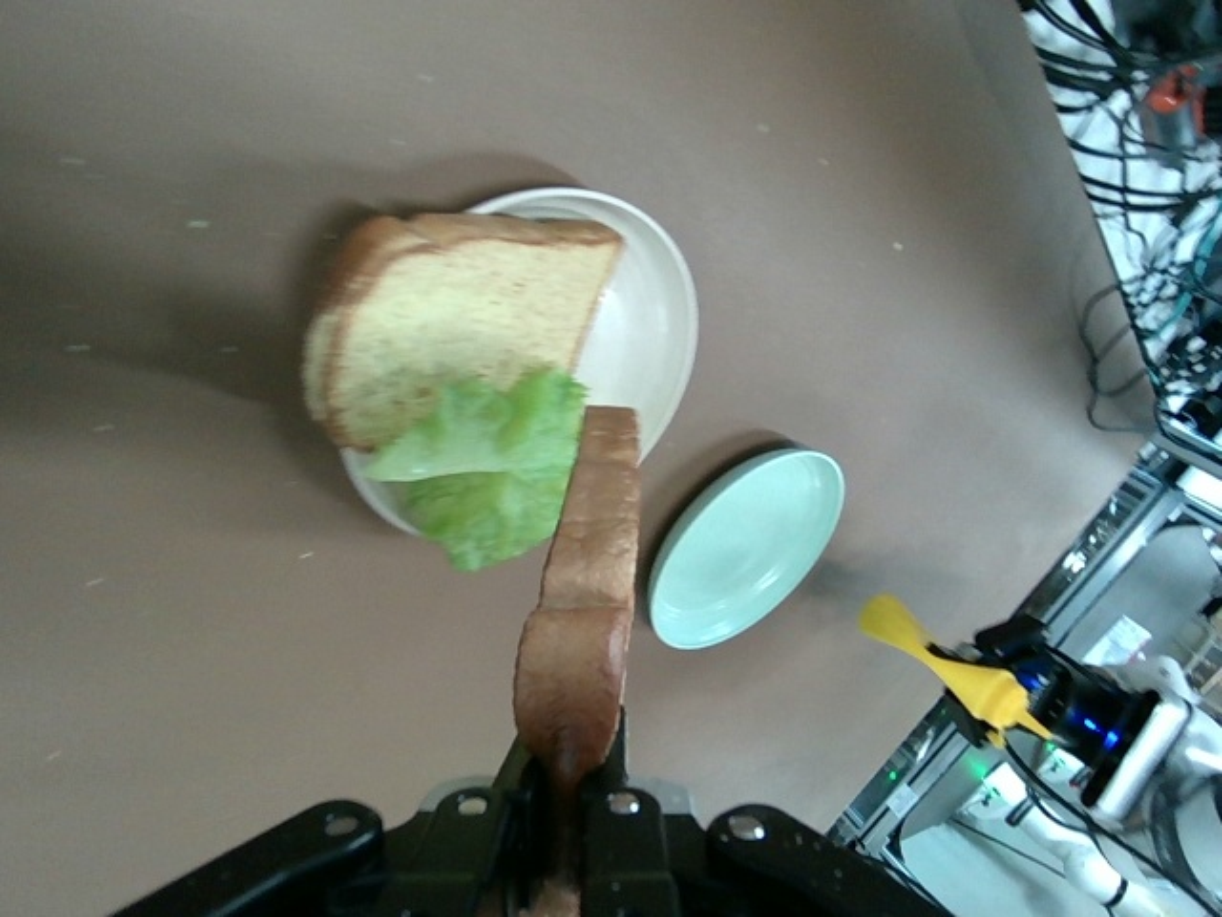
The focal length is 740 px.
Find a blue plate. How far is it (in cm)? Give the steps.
Location: (749, 539)
Edges: (657, 631), (830, 459)
Size in pixels = sqrt((830 - 657)^2 + (631 - 459)^2) = 244 px
True size ≈ 19.3 cm
Depth = focal length * true size / size in pixels = 740 * 19.3 / 244 = 58.5 cm
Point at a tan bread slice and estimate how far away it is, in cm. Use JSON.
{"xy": [440, 297], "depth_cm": 28.9}
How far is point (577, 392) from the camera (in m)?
0.374
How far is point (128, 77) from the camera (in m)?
0.235
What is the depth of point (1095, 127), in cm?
58.0
